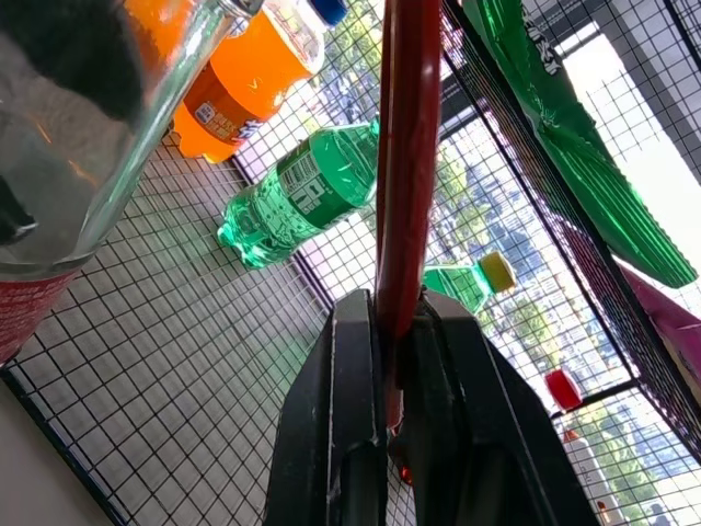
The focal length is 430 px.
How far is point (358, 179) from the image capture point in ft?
0.908

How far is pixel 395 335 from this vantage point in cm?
7.7

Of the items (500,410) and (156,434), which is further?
(156,434)

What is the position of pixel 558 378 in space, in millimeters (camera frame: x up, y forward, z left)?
(-88, 325, -160)

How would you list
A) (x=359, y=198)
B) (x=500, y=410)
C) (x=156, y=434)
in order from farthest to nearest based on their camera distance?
(x=359, y=198) > (x=156, y=434) > (x=500, y=410)

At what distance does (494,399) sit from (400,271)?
0.024 metres

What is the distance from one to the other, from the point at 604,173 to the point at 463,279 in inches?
7.33

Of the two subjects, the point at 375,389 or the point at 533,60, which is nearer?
the point at 375,389

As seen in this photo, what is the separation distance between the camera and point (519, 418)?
61 mm

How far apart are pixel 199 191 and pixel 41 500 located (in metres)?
0.236

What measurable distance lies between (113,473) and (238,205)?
190 mm

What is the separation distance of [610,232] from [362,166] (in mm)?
156

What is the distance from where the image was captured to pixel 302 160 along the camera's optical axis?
11.12 inches

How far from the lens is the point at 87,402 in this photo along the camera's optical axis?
0.177 m

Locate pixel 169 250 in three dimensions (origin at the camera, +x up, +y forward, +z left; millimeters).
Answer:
(7, 272, 112)

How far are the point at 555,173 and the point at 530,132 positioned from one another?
0.77 inches

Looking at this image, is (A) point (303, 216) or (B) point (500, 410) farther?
(A) point (303, 216)

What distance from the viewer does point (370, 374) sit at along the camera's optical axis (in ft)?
0.217

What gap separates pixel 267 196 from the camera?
0.297 metres

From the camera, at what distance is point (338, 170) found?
0.903ft

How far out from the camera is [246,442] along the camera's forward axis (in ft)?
0.784

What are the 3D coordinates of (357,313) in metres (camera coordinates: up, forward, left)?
(-0.010, 0.081, -0.002)

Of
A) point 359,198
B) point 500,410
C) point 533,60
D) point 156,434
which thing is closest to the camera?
point 500,410
